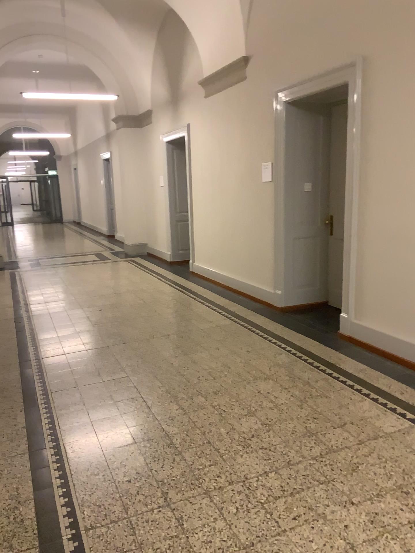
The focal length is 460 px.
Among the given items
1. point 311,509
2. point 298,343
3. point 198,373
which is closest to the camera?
point 311,509

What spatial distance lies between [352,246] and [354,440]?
199cm

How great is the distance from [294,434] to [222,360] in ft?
4.12

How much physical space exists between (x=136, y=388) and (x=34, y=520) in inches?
54.6

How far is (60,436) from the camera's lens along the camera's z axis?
2838 mm

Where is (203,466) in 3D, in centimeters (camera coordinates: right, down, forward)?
(-2, 107, 250)

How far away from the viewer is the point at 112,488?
2.34 metres

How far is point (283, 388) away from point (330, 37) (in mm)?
3147

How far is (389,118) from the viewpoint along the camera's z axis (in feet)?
12.0

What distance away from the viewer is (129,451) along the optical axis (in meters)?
2.65

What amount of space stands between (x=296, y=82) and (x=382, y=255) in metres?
1.98

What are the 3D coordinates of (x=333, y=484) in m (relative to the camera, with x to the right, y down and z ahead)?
(0.64, 1.08, 2.32)

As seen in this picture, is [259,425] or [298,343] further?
[298,343]

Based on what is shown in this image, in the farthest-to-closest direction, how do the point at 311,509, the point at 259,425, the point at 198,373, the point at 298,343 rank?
the point at 298,343 > the point at 198,373 > the point at 259,425 > the point at 311,509

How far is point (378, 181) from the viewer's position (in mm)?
3855

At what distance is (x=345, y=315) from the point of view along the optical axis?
4.38 m

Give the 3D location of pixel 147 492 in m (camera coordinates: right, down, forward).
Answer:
(-0.30, 1.12, 2.31)

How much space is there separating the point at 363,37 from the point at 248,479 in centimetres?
354

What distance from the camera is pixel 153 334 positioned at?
4.67 meters

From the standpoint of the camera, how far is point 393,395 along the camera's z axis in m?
3.20

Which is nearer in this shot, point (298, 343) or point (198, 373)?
point (198, 373)

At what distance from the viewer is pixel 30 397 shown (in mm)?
3389
